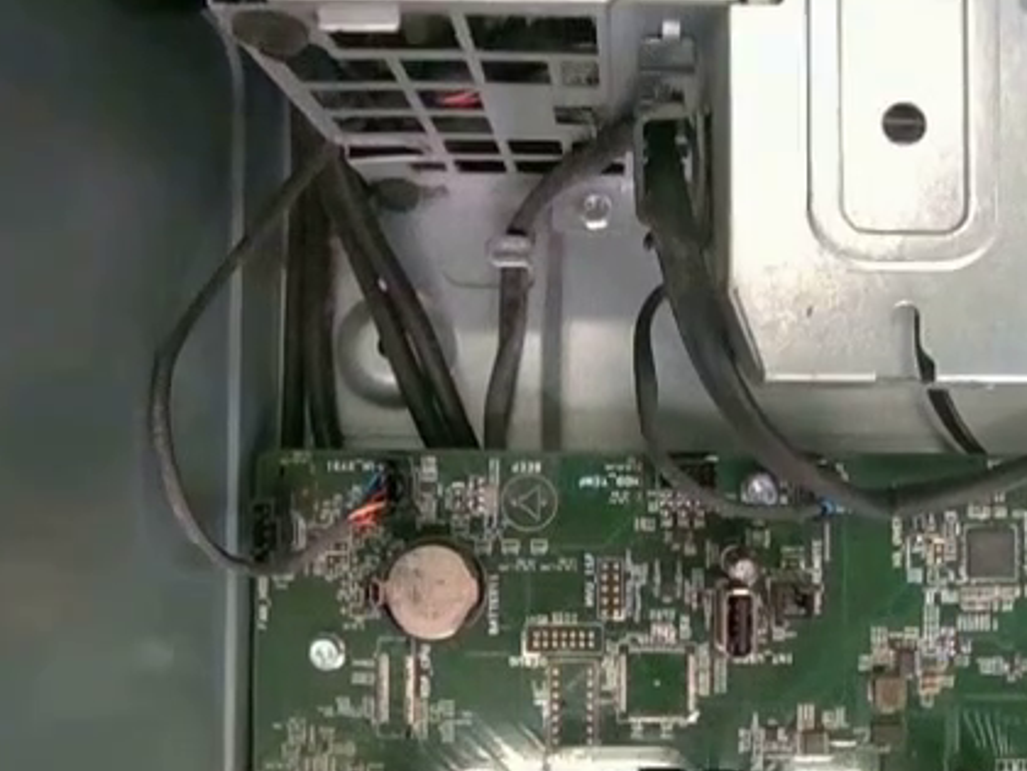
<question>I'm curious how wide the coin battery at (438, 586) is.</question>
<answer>roughly 21 mm</answer>
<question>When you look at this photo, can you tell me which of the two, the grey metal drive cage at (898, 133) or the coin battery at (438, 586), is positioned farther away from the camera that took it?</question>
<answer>the coin battery</answer>
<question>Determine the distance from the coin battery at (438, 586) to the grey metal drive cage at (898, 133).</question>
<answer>roughly 129 mm</answer>
